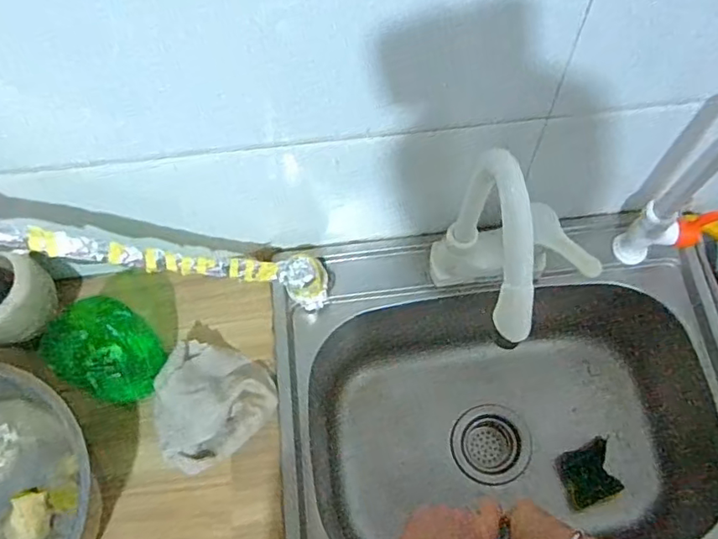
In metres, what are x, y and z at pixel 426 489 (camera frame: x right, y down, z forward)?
(0.096, 0.312, 0.739)

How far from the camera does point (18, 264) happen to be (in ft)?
1.977

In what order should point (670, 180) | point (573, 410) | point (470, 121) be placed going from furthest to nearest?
1. point (573, 410)
2. point (670, 180)
3. point (470, 121)

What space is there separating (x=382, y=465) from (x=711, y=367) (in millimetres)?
438

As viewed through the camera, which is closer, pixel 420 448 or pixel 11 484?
pixel 11 484

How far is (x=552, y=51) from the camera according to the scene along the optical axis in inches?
18.57

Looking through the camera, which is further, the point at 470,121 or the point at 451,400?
the point at 451,400

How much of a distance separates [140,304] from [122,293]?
0.025 meters

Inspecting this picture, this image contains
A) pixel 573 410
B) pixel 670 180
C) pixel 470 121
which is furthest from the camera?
pixel 573 410

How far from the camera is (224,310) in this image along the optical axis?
71.5 centimetres

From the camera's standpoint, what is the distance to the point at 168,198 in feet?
2.126

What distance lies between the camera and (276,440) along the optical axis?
59.4cm

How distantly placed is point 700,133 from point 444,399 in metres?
0.453

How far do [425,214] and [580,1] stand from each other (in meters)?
0.277

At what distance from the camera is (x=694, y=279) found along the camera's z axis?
65.9 centimetres

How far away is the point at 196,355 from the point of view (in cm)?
60.9

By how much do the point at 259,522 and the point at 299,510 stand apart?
0.044 m

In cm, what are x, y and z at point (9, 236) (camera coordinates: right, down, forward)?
(-29.6, -2.5, 48.7)

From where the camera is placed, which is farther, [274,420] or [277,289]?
[277,289]

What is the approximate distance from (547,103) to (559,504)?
0.522 meters

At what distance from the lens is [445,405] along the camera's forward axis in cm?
78.0

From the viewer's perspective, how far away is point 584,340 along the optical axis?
0.760m

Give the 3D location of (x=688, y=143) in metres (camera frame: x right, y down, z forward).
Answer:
(0.348, -0.130, 0.586)
